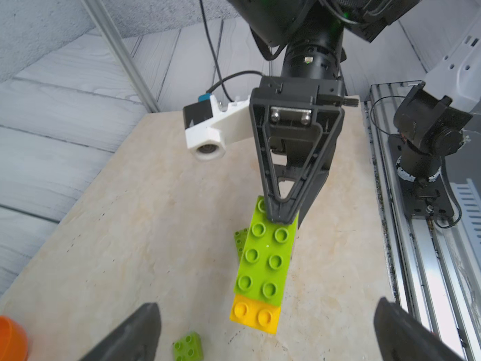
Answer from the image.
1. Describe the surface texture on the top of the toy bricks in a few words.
raised round studs
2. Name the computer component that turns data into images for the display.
the graphics processor (GPU)
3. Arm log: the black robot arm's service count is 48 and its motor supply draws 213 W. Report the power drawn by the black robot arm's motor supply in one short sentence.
The black robot arm's motor supply draws 213 W.
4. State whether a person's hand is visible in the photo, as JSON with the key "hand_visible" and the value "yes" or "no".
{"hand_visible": "no"}
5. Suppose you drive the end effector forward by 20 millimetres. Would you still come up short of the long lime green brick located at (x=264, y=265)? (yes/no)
yes
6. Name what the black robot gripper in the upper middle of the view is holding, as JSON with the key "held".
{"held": "lime green toy brick with a yellow-orange brick at its end"}
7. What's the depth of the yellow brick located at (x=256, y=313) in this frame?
147 millimetres
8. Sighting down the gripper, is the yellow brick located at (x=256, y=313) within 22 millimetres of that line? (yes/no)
no
